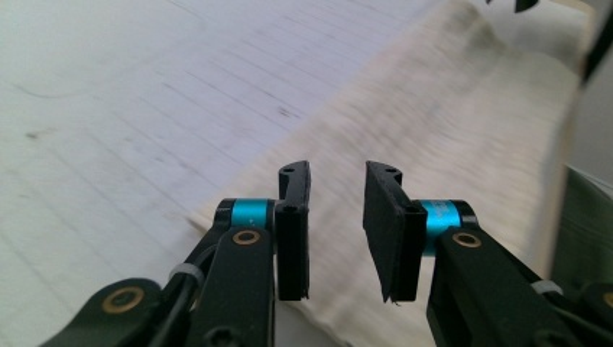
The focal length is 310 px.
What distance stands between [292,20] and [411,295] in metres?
0.28

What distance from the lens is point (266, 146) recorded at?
0.626 ft

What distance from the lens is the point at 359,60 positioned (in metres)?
0.26

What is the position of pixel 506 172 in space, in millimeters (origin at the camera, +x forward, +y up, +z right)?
(198, 0, 127)

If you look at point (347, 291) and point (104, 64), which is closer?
point (347, 291)

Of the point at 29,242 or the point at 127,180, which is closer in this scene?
the point at 29,242

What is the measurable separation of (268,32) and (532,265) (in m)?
0.25

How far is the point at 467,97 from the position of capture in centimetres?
24.4

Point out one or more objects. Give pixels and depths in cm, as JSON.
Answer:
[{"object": "cloth", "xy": [450, 122], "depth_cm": 22.3}]

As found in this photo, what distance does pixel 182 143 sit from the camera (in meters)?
0.19

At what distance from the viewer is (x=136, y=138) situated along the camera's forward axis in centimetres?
18.5

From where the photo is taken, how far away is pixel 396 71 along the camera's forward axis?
10.06 inches

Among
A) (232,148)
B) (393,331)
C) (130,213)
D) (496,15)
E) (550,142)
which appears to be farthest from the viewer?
(496,15)

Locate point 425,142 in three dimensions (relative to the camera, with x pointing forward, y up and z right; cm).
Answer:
(20.8, 2.1, 7.9)

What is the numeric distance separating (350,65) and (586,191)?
241 millimetres

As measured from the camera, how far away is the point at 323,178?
180 millimetres

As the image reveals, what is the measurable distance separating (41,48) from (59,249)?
175 mm

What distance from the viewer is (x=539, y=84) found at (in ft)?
0.87
